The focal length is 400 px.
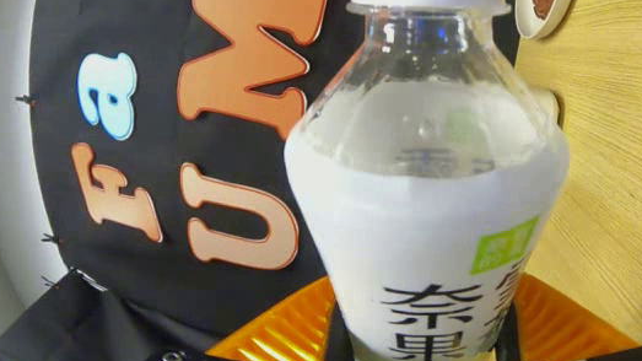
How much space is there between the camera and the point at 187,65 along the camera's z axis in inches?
30.73

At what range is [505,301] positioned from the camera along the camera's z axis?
0.092 metres

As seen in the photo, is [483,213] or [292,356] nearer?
[483,213]

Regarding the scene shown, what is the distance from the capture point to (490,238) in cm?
6.8

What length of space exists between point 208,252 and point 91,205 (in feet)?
1.357

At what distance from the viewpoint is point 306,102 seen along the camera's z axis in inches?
29.19

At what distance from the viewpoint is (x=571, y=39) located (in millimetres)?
384

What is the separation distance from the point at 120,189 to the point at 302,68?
0.627 meters

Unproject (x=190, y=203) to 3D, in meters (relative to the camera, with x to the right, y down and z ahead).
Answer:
(-0.306, 0.071, 0.915)

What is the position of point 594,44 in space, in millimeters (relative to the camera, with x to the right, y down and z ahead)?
(287, -157, 330)

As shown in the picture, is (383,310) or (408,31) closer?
(408,31)

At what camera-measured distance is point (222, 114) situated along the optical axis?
0.804 meters

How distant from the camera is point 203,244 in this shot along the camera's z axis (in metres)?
0.958

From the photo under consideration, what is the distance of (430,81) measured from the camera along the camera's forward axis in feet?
0.226

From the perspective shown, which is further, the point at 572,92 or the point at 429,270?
the point at 572,92

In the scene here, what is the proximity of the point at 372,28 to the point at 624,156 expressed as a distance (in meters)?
0.314

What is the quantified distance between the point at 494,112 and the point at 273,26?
715 millimetres

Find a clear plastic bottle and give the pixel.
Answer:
(427, 182)
